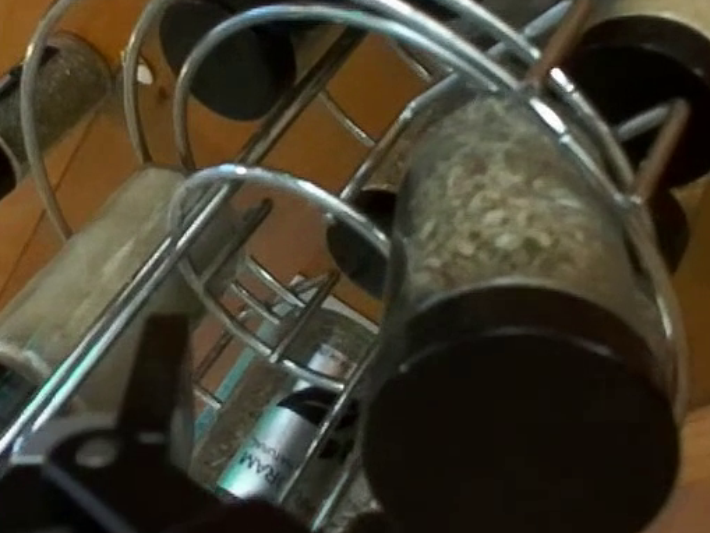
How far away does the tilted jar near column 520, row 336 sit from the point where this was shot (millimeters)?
159 millimeters
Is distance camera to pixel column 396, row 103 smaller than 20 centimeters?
no
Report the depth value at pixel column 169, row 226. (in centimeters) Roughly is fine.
25 centimeters
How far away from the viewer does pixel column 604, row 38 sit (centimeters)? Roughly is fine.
24 centimeters
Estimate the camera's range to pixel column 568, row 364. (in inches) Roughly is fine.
6 inches
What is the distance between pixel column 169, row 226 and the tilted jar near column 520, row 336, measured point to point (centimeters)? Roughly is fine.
12 centimeters
